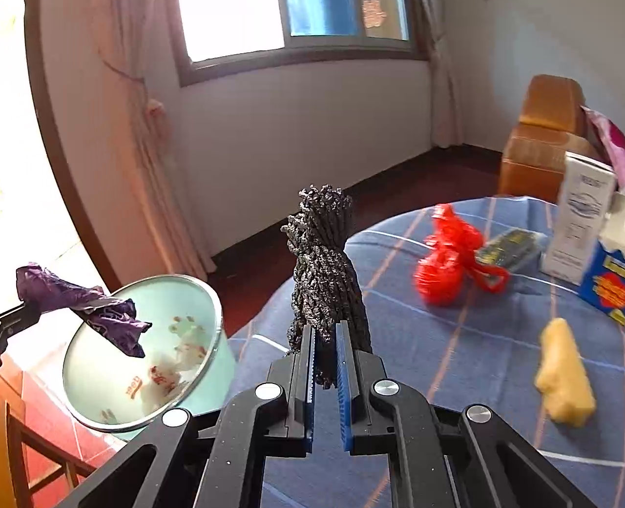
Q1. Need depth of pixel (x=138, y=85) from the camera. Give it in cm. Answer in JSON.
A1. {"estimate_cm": 72.2}

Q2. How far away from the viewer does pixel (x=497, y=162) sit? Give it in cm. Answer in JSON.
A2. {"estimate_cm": 205.6}

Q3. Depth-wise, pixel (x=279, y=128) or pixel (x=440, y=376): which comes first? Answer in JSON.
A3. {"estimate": "pixel (x=440, y=376)"}

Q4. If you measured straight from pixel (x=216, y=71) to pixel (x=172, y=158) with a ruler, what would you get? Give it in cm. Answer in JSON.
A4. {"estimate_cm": 40.5}

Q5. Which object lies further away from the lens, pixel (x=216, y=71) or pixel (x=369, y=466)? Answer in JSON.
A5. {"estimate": "pixel (x=216, y=71)"}

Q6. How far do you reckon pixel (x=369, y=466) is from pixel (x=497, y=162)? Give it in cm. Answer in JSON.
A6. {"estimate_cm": 257.6}

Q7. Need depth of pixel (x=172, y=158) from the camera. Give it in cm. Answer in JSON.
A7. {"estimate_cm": 89.9}

